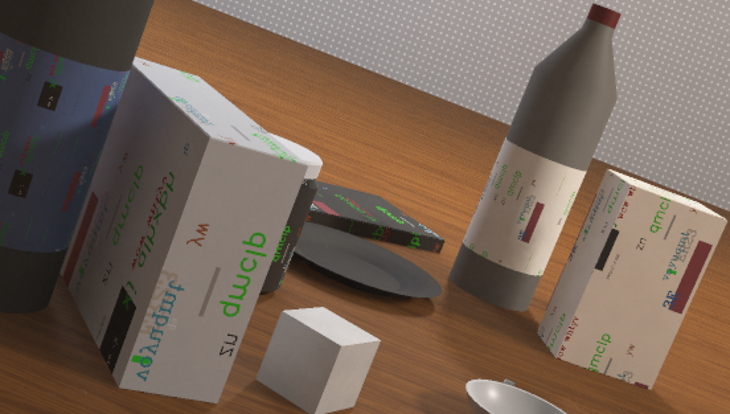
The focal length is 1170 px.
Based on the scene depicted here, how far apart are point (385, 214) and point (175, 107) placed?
0.66 m

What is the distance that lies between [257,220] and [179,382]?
103 millimetres

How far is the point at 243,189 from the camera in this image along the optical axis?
637mm

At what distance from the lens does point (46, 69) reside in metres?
0.65

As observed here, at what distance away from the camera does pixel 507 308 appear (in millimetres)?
1179

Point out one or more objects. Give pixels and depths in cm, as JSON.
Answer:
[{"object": "box", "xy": [630, 279], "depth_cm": 105.3}, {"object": "bottle", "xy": [540, 167], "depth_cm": 114.8}, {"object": "plate", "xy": [363, 263], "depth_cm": 111.4}]

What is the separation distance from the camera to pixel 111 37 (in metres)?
0.66

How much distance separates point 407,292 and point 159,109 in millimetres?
403

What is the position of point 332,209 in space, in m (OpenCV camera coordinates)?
(-0.034, 0.003, 1.237)

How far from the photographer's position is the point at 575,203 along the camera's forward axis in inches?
87.51

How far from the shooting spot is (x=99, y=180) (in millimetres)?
759

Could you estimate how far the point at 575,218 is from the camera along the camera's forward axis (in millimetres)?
2010

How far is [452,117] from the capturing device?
296.7 cm

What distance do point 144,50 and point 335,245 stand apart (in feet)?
3.20

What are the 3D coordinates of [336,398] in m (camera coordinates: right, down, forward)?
(-0.018, 0.119, 0.731)
